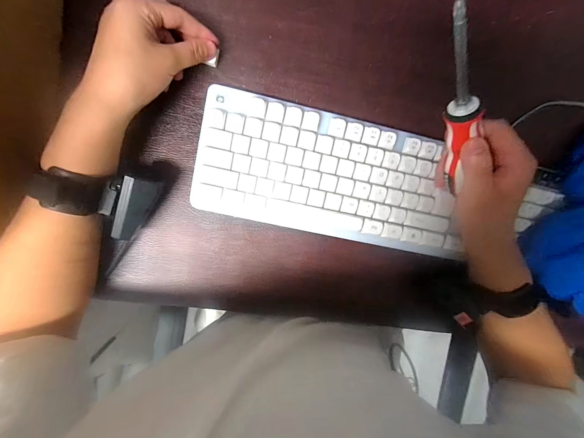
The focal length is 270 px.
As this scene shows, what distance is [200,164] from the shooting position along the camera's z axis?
28.7 cm

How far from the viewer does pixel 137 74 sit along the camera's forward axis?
8.63 inches

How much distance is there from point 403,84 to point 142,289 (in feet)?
1.22

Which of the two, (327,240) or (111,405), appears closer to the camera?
(111,405)

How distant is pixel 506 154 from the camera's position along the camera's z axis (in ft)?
0.74

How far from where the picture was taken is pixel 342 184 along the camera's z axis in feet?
0.97

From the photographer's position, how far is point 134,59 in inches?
8.49

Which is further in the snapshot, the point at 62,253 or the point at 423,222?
the point at 423,222

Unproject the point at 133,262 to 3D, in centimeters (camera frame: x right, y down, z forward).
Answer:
(-17.4, 4.8, 30.2)

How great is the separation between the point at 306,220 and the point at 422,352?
0.37 meters

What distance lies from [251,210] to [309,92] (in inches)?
5.72

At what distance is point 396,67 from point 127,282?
0.38 metres

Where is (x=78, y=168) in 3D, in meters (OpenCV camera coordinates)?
(-0.174, -0.041, 0.224)

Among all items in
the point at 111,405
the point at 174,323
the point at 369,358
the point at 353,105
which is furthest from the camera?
the point at 174,323

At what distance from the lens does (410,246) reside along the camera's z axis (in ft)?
1.03

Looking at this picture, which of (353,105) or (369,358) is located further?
(353,105)

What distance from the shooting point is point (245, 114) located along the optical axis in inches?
10.90

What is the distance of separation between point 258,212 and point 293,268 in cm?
8.1

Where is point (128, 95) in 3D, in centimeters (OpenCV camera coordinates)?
(-13.0, -9.8, 21.8)

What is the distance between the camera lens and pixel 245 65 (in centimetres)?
29.3

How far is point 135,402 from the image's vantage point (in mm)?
194

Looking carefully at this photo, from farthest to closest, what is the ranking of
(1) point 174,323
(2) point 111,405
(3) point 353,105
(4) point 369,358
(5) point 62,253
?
(1) point 174,323, (3) point 353,105, (4) point 369,358, (5) point 62,253, (2) point 111,405

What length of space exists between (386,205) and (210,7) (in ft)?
0.91
